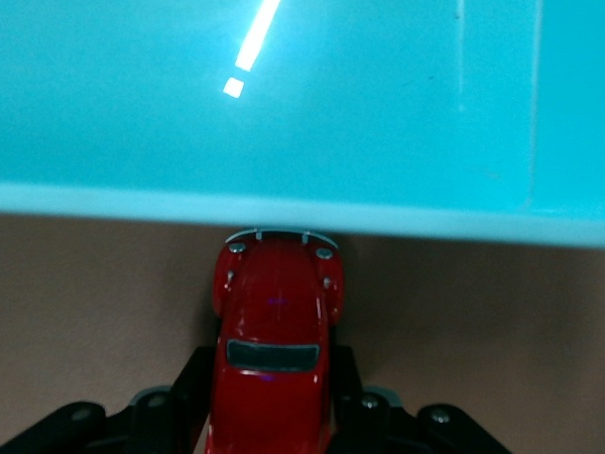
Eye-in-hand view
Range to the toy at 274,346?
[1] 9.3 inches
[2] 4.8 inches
2
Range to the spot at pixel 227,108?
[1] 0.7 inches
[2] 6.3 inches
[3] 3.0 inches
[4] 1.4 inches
2
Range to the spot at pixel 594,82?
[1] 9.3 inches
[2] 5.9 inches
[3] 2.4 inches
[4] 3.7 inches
2
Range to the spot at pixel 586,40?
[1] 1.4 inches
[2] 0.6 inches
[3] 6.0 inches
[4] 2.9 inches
3
